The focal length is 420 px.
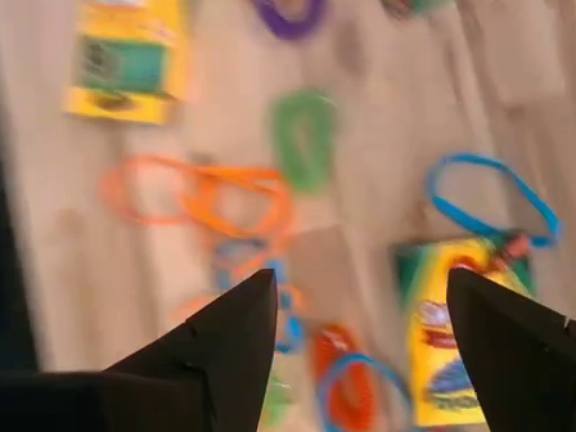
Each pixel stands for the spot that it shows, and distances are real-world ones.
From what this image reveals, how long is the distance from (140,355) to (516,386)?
6.4 centimetres

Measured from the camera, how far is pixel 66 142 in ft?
0.983

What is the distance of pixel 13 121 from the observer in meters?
0.312

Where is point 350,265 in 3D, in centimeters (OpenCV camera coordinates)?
(3.8, 2.9, 24.4)

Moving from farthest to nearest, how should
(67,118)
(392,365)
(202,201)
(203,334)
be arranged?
(67,118) > (202,201) > (392,365) > (203,334)

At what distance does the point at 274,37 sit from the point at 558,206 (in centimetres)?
19.3

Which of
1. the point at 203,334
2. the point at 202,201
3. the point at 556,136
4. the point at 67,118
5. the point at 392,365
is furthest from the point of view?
the point at 67,118

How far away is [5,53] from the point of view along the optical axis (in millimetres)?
314

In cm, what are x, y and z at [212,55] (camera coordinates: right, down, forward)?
(-4.7, -10.2, 26.8)

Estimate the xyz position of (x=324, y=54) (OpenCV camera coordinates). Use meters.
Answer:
(0.023, -0.097, 0.247)

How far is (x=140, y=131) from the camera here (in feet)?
0.928

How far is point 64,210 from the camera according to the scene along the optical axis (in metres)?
0.301

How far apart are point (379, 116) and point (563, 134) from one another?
0.101 m

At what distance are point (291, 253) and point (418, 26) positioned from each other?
15.4cm

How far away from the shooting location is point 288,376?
0.840ft

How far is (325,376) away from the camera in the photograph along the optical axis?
247 mm

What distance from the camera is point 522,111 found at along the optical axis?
21.5cm

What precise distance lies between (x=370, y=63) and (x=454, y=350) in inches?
6.66

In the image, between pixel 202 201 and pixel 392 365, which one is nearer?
pixel 392 365

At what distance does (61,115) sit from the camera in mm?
301

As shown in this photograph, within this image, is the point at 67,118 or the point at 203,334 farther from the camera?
the point at 67,118
